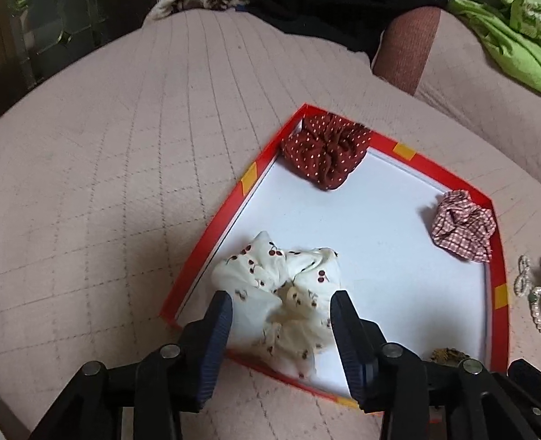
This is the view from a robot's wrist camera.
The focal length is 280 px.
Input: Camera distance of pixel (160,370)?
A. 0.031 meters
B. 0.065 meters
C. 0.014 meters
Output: B
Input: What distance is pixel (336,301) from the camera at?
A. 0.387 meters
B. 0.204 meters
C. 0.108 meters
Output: C
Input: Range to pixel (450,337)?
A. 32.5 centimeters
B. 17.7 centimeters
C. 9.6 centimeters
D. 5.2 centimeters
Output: B
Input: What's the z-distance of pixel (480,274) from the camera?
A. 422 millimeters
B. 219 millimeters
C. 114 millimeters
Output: B
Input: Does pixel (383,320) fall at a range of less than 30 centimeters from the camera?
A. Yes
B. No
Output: A
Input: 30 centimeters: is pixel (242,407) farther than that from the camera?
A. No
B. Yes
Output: A
